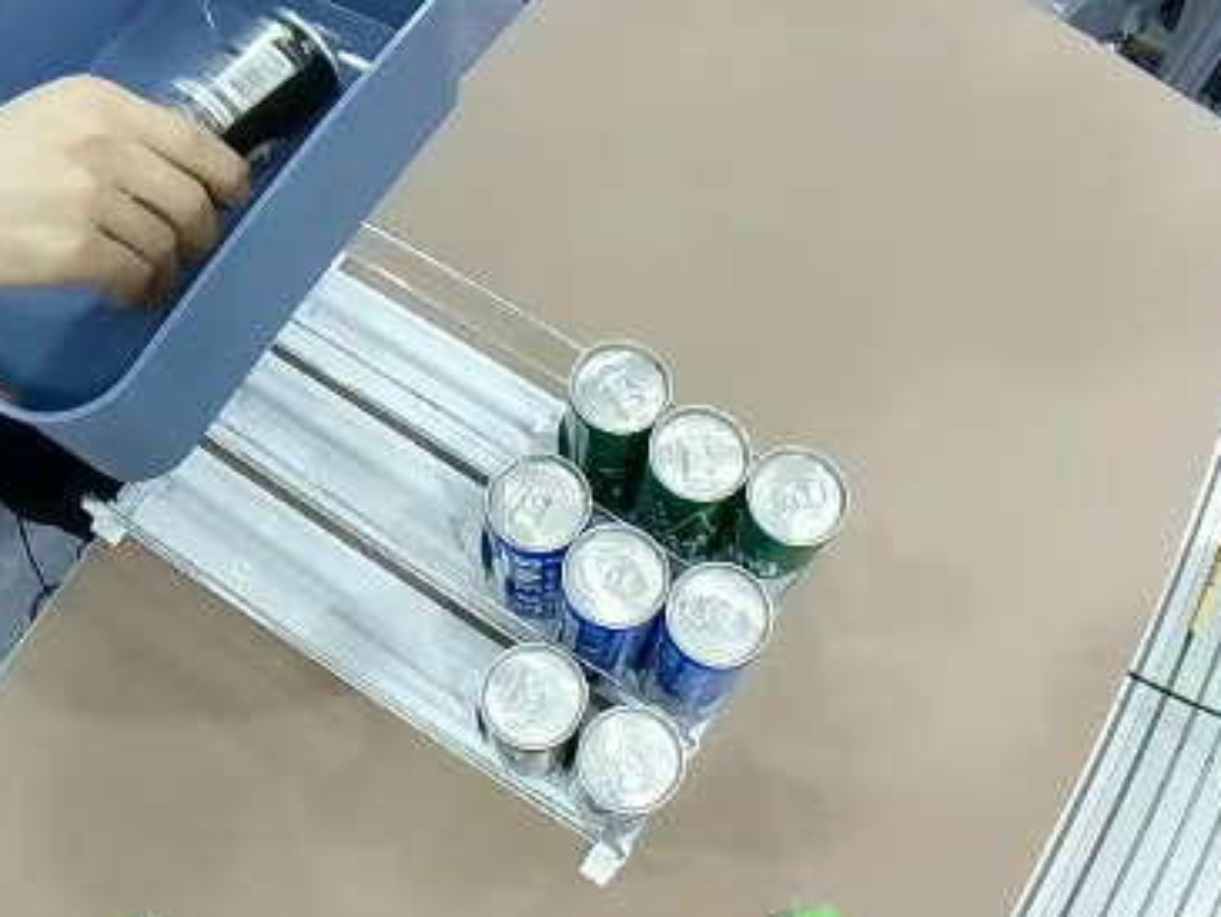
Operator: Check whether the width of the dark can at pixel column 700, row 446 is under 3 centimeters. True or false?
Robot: false
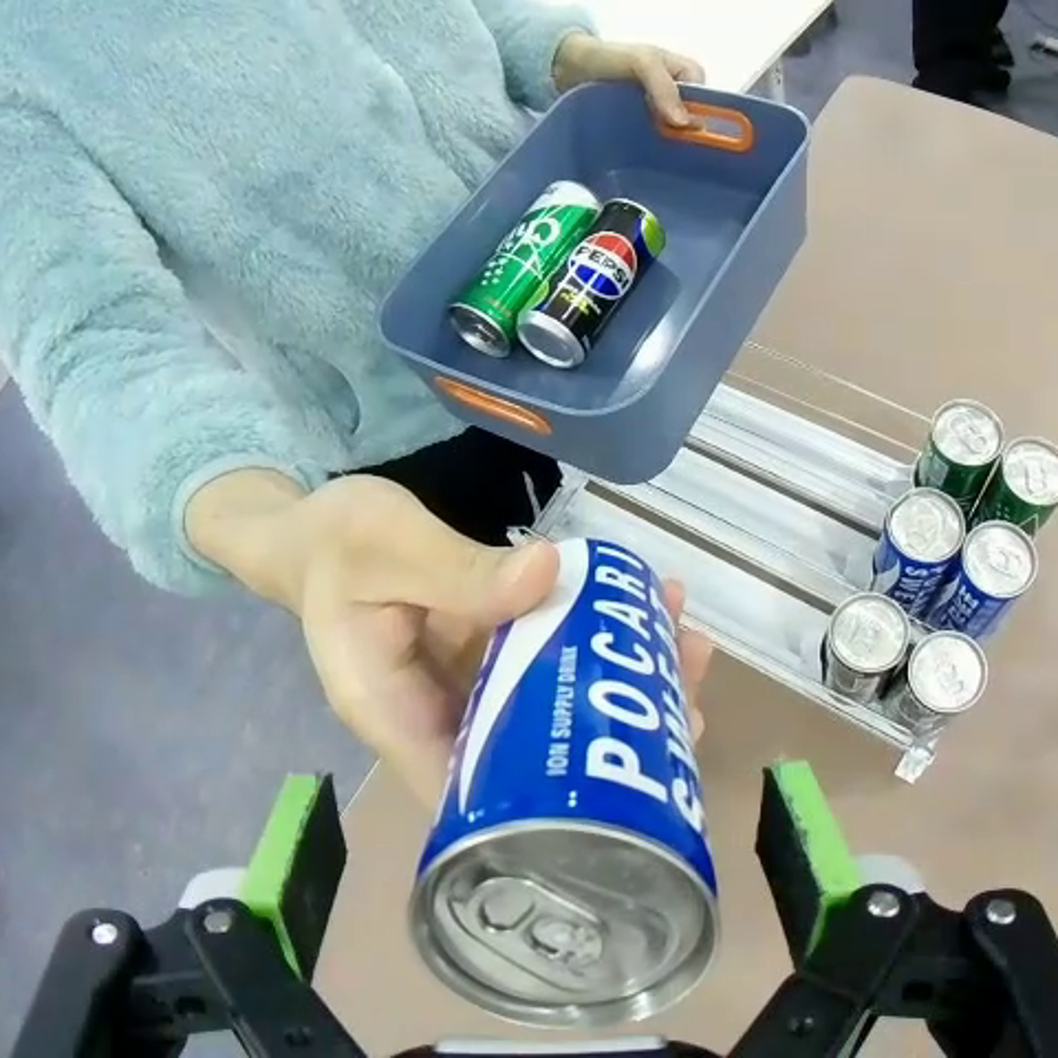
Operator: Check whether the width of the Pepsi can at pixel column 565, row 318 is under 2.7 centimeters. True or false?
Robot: false
